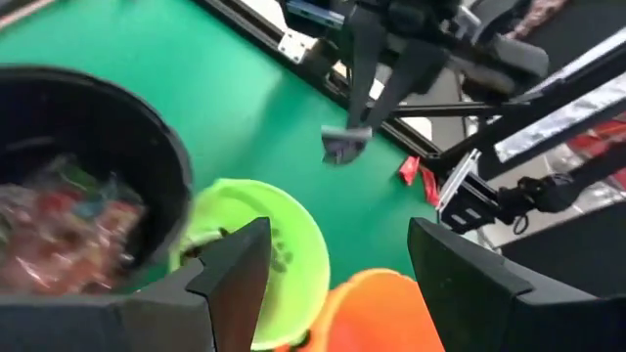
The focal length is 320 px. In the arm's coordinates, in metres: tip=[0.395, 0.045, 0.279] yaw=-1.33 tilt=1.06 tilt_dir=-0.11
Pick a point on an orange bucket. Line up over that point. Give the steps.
Orange bucket: at (375, 317)
Going straight down, the gripper lands at: (171, 343)
Error right in the picture ≈ 0.211 m
Error up in the picture ≈ 0.035 m
Picture right, in the arm's axes = (cos(yaw), sin(yaw)) = (cos(-1.33), sin(-1.33)) = (0.238, -0.971)
Picture up, in the arm's axes = (-sin(yaw), cos(yaw)) = (0.971, 0.238)
Move = error right × picture right + error up × picture up = 0.211 × (0.238, -0.971) + 0.035 × (0.971, 0.238) = (0.084, -0.197) m
New position = tip + move = (0.395, 0.045) + (0.084, -0.197) = (0.479, -0.152) m
Distance to move = √(0.084² + (-0.197)²) = 0.214 m
Lined up before moving (within 0.02 m)? 0.214 ≥ 0.02, so no
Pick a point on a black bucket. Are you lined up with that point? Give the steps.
Black bucket: at (70, 113)
Going straight down, the gripper lands at: (171, 343)
Error right in the picture ≈ -0.143 m
Error up in the picture ≈ 0.152 m
Picture right, in the arm's axes = (cos(yaw), sin(yaw)) = (cos(-1.33), sin(-1.33)) = (0.238, -0.971)
Picture up, in the arm's axes = (-sin(yaw), cos(yaw)) = (0.971, 0.238)
Move = error right × picture right + error up × picture up = -0.143 × (0.238, -0.971) + 0.152 × (0.971, 0.238) = (0.114, 0.175) m
New position = tip + move = (0.395, 0.045) + (0.114, 0.175) = (0.509, 0.220) m
Distance to move = √(0.114² + 0.175²) = 0.209 m
Lined up (within 0.02 m)? 0.209 ≥ 0.02, so no
